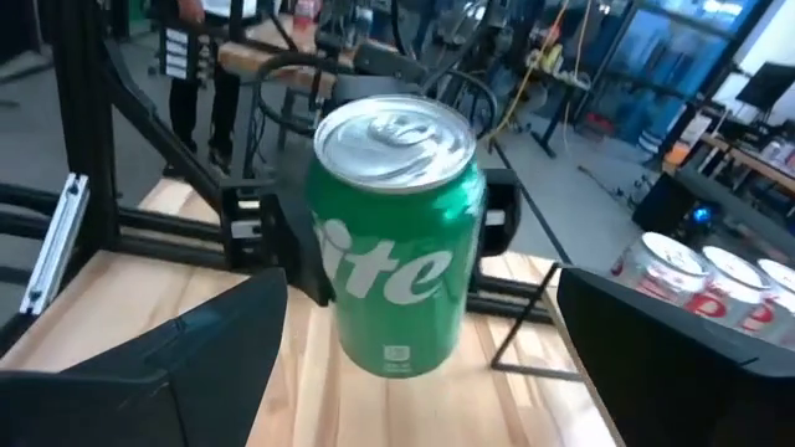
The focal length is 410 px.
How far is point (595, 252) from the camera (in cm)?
266.6
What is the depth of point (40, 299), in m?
0.421
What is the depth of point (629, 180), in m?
3.979
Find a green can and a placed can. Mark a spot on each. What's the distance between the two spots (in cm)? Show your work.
Green can: pixel (395, 181), depth: about 13.9 cm
Placed can: pixel (768, 323), depth: about 35.9 cm
Offset across the image: about 35.2 cm
Depth offset = 35.9 - 13.9 = 22.0 cm
Total distance = sqrt(offset across the image^2 + depth offset^2) = sqrt(35.2^2 + 22.0^2) = 41.5 cm
